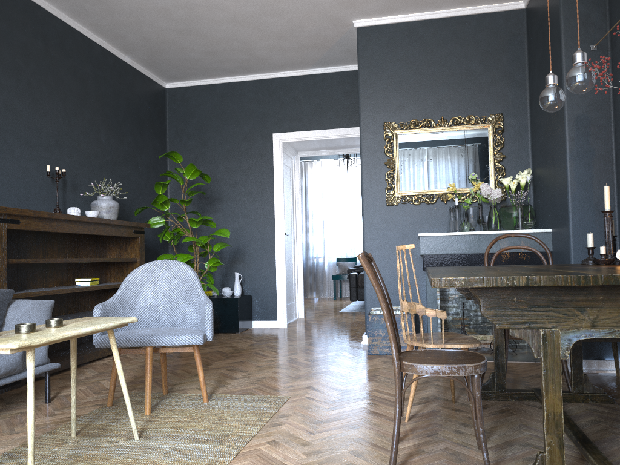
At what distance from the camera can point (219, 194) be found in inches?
255

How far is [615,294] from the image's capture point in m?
1.70

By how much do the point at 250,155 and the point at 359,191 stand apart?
4648mm

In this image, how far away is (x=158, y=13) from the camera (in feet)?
15.6

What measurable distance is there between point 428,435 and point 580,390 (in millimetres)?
1013

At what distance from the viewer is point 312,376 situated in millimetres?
3602

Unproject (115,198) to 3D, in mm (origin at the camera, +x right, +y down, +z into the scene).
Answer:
(-1977, -436, 5469)

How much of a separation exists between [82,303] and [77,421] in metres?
2.29

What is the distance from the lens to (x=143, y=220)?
601 cm

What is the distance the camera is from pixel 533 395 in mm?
2860

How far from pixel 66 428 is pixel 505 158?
13.0 ft

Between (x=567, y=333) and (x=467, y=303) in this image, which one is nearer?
(x=567, y=333)

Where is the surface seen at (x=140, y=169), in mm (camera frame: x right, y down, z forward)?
(-1885, -800, 5979)

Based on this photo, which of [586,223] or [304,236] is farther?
[304,236]

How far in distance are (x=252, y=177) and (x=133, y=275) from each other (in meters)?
3.38

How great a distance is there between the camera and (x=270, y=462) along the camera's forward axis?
2102mm

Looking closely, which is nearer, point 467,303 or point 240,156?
point 467,303

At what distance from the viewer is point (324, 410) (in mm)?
2804

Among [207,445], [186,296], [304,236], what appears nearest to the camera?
[207,445]

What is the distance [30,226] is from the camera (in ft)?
12.0

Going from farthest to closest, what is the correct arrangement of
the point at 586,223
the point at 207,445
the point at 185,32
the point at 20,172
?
the point at 185,32 > the point at 20,172 > the point at 586,223 > the point at 207,445

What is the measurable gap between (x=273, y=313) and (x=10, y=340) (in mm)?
4567

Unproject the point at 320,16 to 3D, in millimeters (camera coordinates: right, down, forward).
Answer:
(97, -2050, 4892)
